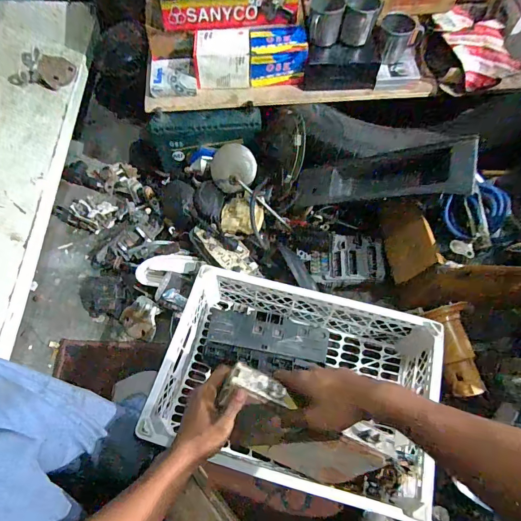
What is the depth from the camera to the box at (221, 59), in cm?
69.7
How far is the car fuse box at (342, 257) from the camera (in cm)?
73.2
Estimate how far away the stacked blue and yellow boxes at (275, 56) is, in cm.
68.8
